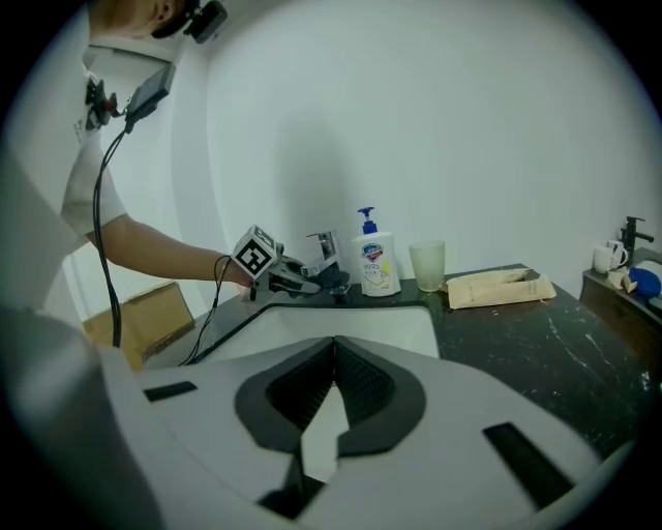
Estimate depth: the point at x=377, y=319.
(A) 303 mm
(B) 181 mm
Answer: A
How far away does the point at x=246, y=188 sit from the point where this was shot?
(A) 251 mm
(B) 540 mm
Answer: B
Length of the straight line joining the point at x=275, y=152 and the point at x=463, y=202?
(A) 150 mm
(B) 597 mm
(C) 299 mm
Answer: B
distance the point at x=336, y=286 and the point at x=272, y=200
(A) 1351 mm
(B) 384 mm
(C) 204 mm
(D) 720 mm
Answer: B
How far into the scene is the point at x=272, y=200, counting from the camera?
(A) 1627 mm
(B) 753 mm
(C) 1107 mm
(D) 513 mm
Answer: D
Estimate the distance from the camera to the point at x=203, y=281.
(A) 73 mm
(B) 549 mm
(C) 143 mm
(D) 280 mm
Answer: B
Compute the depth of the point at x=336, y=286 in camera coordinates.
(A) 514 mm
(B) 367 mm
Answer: B
